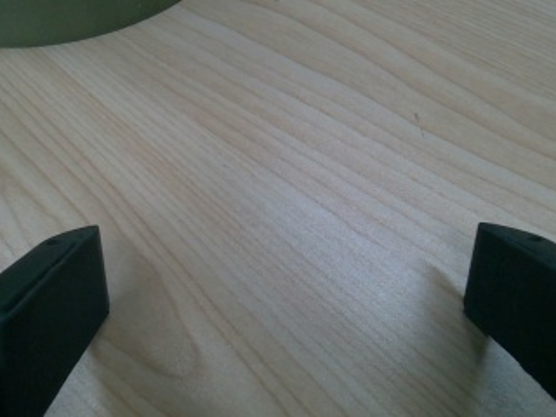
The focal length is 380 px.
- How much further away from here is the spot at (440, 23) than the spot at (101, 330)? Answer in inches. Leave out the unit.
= 2.4
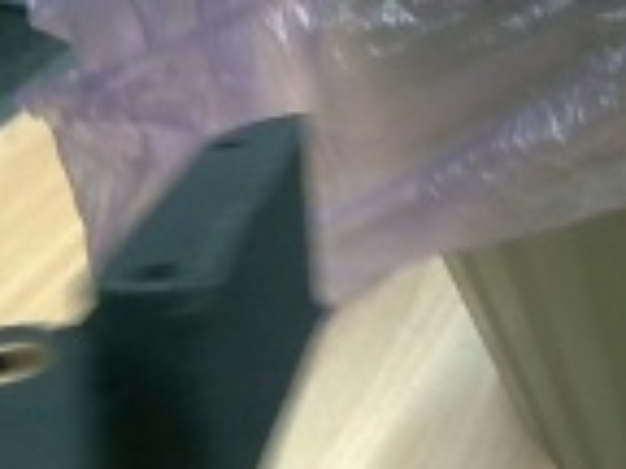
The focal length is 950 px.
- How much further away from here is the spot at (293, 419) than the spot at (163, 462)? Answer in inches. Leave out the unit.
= 8.8
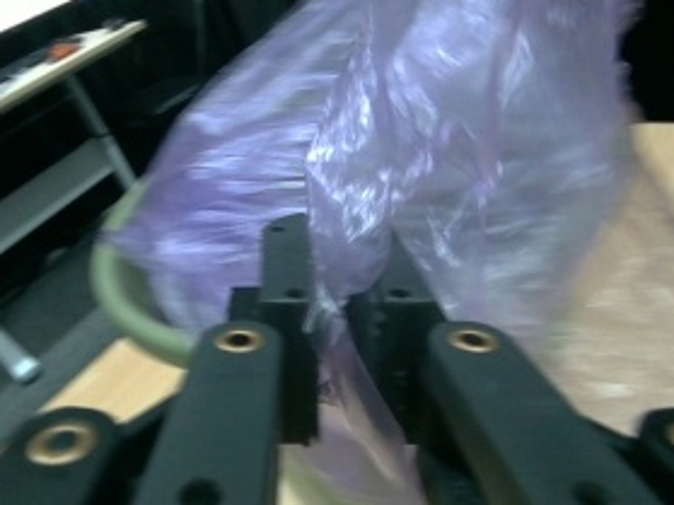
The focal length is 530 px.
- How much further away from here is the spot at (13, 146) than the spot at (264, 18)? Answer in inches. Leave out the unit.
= 14.4
